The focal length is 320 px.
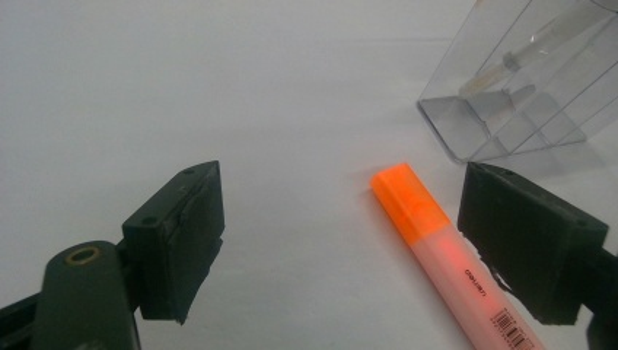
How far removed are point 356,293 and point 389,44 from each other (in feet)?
0.682

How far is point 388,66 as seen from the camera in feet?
0.803

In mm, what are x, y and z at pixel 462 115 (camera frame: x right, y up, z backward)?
(92, 35, -187)

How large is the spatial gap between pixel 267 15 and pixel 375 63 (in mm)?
96

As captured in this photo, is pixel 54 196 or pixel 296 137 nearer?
pixel 54 196

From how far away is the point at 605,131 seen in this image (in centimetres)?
24.8

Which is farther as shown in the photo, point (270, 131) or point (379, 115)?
point (379, 115)

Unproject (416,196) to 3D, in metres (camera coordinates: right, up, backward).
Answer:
(0.055, -0.011, -0.158)

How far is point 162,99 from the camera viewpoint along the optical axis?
7.25 inches

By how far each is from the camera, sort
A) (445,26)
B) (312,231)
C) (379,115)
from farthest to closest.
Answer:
(445,26), (379,115), (312,231)

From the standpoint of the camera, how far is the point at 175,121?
0.582ft

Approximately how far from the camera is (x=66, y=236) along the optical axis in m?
0.132

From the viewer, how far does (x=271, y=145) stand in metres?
0.180

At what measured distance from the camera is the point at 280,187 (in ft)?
0.542

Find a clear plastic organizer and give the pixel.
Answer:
[519,80]

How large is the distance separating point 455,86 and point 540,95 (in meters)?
0.046

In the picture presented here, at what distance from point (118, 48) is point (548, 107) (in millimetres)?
256

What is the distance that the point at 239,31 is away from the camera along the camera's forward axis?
0.773ft

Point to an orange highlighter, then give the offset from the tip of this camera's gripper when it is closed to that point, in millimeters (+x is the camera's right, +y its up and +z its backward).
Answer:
(443, 253), offset (52, -30, -32)
